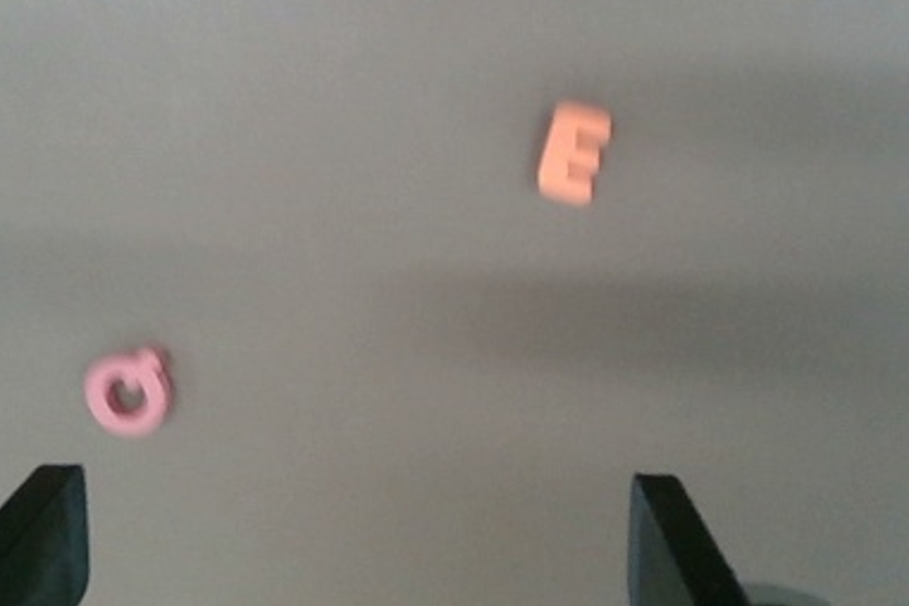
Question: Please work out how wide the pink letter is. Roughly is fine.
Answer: ~0.04m.

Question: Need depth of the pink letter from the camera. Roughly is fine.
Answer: ~0.38m.

